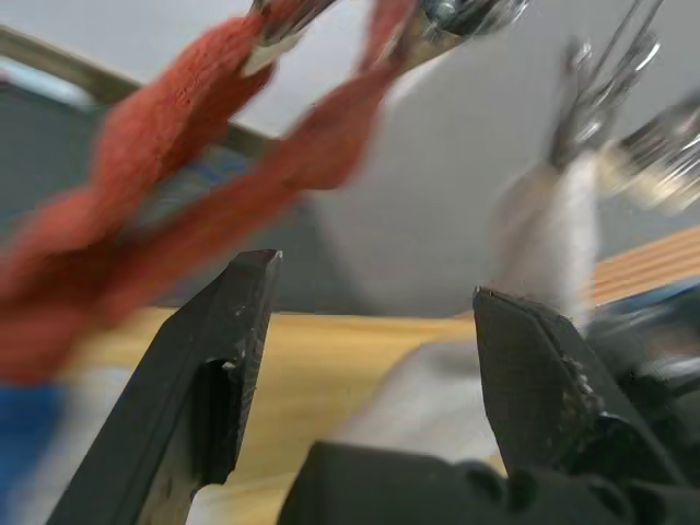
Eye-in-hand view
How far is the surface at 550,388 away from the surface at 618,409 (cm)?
Somewhere around 1 cm.
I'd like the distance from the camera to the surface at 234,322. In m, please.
Approximately 0.07 m.
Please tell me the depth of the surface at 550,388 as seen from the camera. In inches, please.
Maybe 3 in.
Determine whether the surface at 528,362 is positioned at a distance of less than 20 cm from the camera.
yes
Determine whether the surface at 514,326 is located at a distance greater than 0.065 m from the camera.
yes
